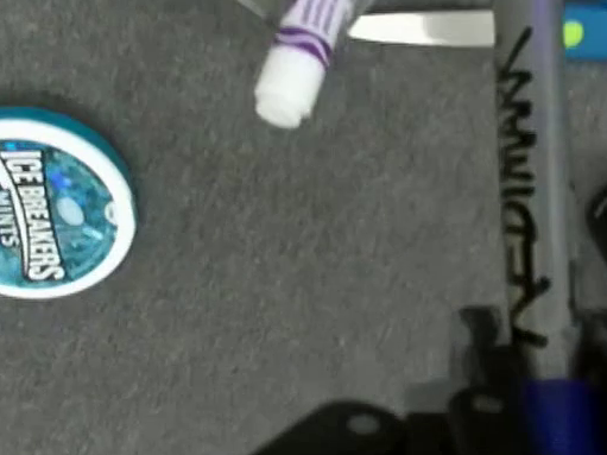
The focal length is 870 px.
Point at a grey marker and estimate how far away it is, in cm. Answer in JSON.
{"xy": [533, 118], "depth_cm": 16.7}
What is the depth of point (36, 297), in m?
0.346
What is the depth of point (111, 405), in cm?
41.2
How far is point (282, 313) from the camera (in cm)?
39.6
